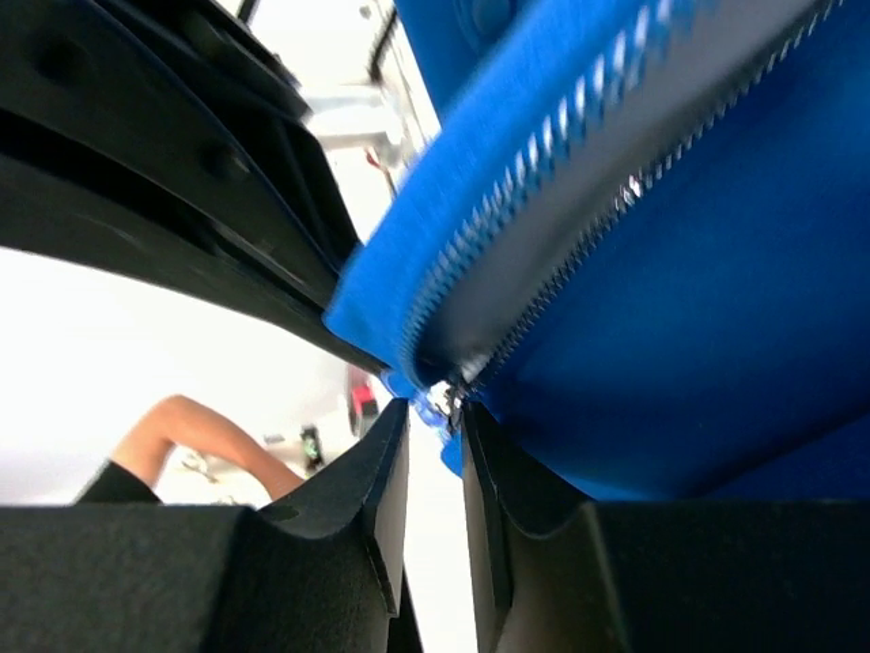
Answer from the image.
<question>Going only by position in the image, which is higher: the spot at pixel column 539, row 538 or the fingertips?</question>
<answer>the fingertips</answer>
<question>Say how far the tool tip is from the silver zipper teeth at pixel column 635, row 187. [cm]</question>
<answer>7.9</answer>
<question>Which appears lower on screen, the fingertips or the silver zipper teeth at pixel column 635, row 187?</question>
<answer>the fingertips</answer>
